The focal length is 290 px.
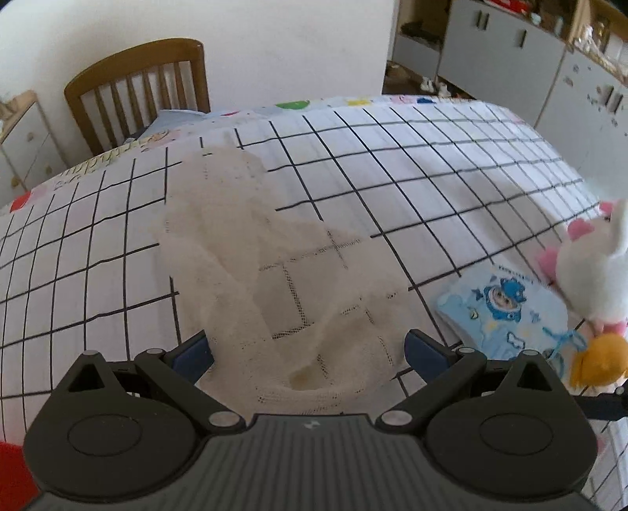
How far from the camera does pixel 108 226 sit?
0.681ft

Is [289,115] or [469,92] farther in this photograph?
[469,92]

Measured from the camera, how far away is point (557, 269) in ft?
0.567

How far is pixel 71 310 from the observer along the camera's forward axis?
164mm

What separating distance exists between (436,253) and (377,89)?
3.770 ft

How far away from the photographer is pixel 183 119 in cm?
67.4

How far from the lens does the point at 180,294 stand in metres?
0.173

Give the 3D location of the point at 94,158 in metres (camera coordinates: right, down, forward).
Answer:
(-0.262, -0.125, 0.267)

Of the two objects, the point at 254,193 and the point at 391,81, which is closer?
the point at 254,193

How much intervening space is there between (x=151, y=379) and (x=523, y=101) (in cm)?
224.7

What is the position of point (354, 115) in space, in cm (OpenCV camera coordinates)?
(4.9, -16.7, 30.5)

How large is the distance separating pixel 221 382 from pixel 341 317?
7.9cm

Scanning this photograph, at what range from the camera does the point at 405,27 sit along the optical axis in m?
1.990

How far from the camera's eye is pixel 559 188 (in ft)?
0.876

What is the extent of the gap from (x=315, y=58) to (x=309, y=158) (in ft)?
2.877

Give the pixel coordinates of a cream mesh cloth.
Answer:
(256, 251)

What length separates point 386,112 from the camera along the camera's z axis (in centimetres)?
31.6

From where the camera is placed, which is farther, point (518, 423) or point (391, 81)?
point (391, 81)
